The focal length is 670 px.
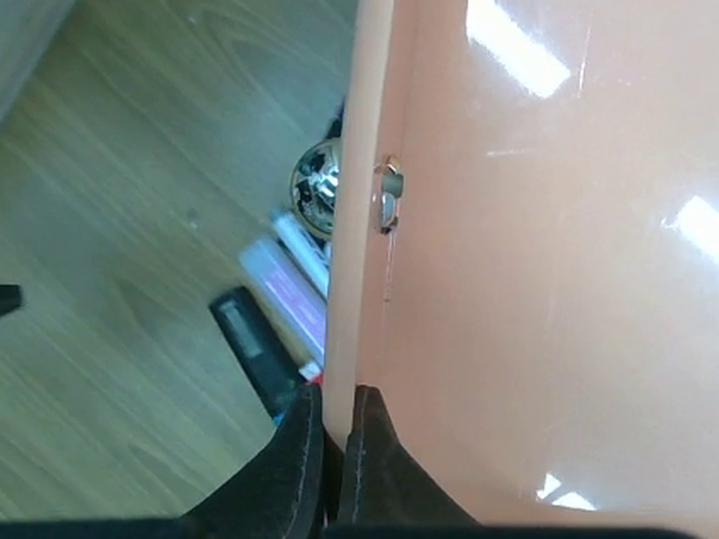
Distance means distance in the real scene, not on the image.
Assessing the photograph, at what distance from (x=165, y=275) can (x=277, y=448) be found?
11.74 inches

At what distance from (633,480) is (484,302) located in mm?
64

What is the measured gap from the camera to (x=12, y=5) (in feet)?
1.143

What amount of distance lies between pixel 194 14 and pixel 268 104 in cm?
6.6

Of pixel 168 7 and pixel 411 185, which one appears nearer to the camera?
pixel 411 185

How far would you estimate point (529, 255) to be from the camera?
0.172m

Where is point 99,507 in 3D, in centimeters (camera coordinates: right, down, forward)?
(-15.5, 14.2, 38.9)

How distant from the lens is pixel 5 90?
381 mm

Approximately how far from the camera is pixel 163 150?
1.259 ft

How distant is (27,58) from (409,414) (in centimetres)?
32.4

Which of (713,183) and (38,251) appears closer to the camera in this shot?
(713,183)

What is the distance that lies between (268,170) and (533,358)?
23.9cm

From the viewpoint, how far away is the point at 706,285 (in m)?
0.169

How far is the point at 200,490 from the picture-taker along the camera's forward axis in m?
0.384

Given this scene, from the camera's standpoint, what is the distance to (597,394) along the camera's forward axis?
0.174m

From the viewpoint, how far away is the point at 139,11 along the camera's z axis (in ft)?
1.261

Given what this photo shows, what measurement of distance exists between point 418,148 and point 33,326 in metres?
0.309

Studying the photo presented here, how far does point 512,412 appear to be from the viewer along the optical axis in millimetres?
177

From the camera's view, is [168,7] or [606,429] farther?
[168,7]

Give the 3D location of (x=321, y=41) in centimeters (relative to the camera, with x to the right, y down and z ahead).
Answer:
(-2.1, -12.5, 37.6)

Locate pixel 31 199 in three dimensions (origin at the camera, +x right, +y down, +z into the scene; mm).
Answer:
(-190, -40, 391)
